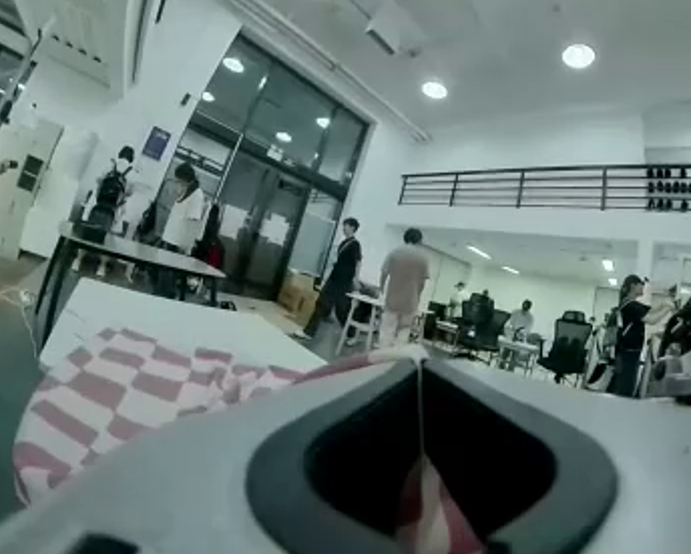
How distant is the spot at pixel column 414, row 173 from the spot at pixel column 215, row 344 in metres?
The segment joining the spot at pixel column 215, row 344 and the spot at pixel column 414, row 173 has a length of 6.96 m.

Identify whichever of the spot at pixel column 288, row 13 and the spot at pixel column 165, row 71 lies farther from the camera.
In this photo, of the spot at pixel column 288, row 13 and the spot at pixel column 165, row 71, the more distant one is the spot at pixel column 288, row 13.

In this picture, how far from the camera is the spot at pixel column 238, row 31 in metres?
The spot at pixel column 238, row 31 is at a depth of 4.26 m.

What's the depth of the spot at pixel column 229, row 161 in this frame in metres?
Relative to the camera, the spot at pixel column 229, row 161 sits at a depth of 5.11 m.

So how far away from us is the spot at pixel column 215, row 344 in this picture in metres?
The spot at pixel column 215, row 344 appears at a camera distance of 0.89 m.

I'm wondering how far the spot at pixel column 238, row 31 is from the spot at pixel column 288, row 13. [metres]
The segment joining the spot at pixel column 288, row 13 and the spot at pixel column 238, row 31 has a length of 1.05 m.

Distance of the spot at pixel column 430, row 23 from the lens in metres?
The spot at pixel column 430, row 23 appears at a camera distance of 4.10 m.

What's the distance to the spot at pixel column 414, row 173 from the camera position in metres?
In camera coordinates, the spot at pixel column 414, row 173 has a depth of 6.96 m.

